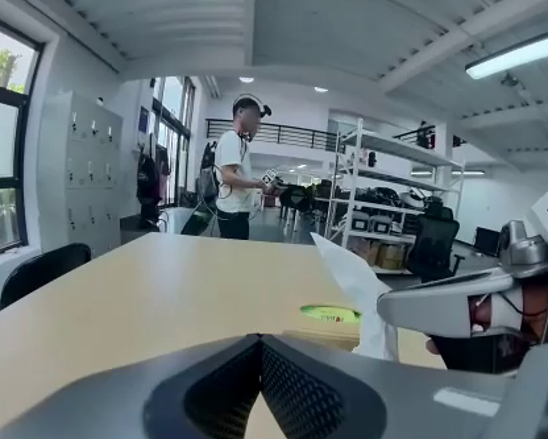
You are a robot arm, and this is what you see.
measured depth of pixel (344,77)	2.43 m
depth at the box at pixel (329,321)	0.25 m
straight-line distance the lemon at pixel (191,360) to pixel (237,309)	lemon not visible
